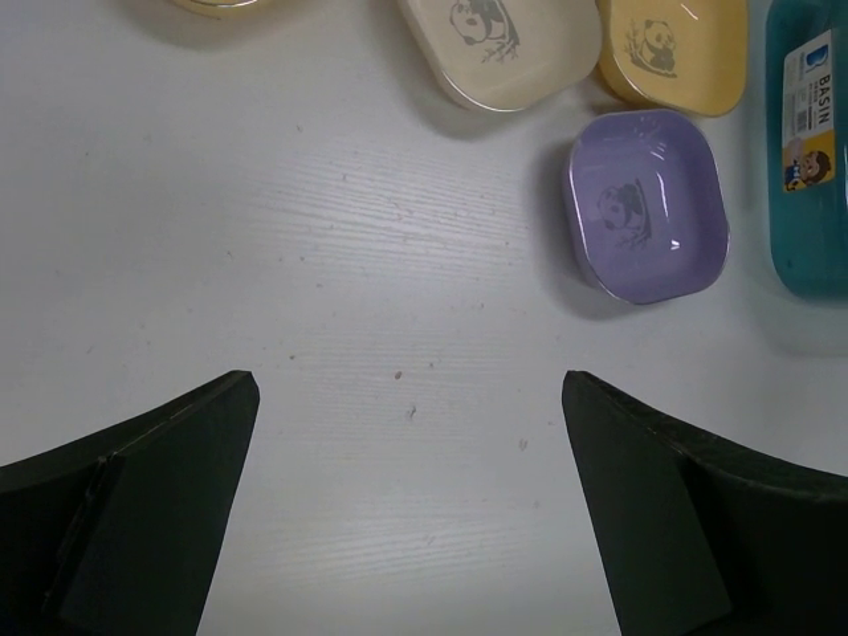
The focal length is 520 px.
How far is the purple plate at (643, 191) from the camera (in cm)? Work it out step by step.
Real size ≈ 14.5 cm
Opposite edges: (625, 112), (664, 299)
Apparent size = sqrt((664 - 625)^2 + (299 - 112)^2) = 191 px
Distance = focal length * real size / apparent size = 520 * 14.5 / 191 = 39.5 cm
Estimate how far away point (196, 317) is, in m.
0.304
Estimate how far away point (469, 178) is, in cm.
37.0
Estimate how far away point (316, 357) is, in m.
0.327
